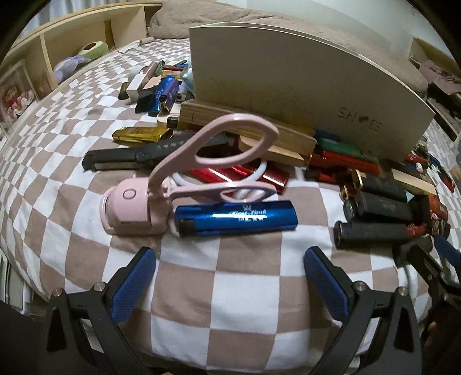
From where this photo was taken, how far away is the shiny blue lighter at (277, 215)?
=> 11.2cm.
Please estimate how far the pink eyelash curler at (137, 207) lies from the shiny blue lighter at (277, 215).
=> 8.9cm.
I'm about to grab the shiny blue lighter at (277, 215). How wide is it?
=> 2.0cm.
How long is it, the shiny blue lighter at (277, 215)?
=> 8.0cm.
